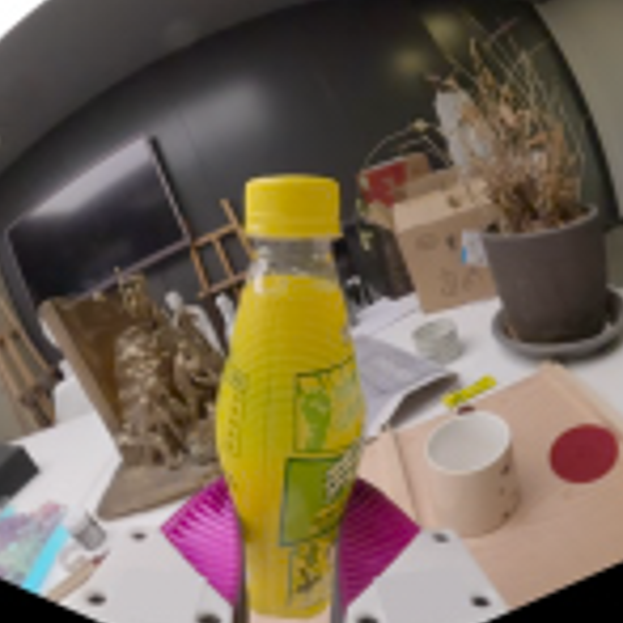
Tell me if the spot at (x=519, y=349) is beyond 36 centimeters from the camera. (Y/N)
Y

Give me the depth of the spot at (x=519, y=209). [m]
0.51 meters

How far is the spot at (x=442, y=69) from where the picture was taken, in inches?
93 inches

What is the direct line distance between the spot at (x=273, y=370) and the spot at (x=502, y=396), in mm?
485 millimeters

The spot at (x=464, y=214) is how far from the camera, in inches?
30 inches

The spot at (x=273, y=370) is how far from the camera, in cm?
10 centimeters

